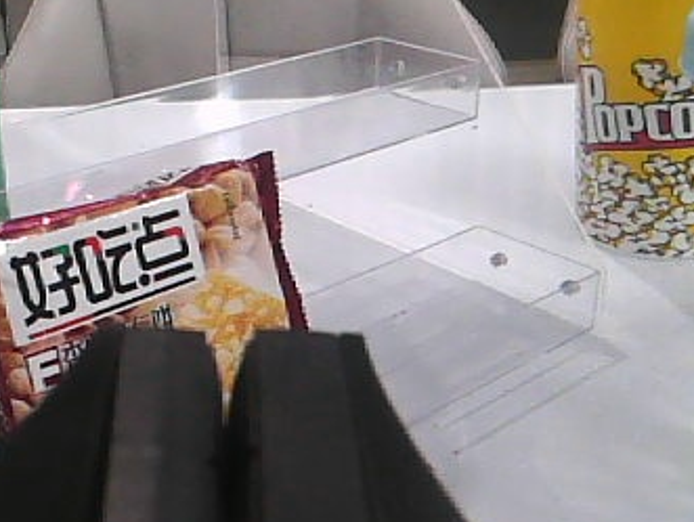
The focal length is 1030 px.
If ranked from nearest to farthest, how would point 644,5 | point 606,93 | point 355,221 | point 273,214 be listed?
1. point 273,214
2. point 644,5
3. point 606,93
4. point 355,221

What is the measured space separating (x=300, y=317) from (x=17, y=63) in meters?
0.651

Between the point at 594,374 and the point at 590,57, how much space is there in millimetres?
191

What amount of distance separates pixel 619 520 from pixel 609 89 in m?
0.264

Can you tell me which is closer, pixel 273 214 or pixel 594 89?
pixel 273 214

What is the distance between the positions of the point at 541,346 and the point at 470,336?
3.4cm

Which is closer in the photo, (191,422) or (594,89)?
(191,422)

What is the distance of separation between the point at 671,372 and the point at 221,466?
0.447 metres

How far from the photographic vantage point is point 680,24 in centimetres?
54.9

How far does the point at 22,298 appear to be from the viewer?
340mm

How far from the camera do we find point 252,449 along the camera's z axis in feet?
0.296

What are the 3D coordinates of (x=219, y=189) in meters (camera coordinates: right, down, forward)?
(-0.049, -0.027, 0.393)

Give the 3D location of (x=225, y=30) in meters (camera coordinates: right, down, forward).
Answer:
(-0.123, -0.235, 1.027)

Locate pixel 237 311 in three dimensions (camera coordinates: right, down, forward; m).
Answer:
(-0.042, 0.020, 0.398)

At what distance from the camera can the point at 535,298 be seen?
57.1 cm

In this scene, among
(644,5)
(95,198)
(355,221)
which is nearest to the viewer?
(95,198)

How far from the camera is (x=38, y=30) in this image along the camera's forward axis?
970 millimetres

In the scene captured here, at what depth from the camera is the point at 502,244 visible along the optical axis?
63.4 cm

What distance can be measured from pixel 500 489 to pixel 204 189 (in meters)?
0.167

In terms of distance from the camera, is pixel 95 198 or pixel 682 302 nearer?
pixel 95 198

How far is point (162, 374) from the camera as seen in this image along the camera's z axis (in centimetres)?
10.4

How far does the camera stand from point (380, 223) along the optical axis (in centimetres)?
66.5

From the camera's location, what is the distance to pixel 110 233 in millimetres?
360
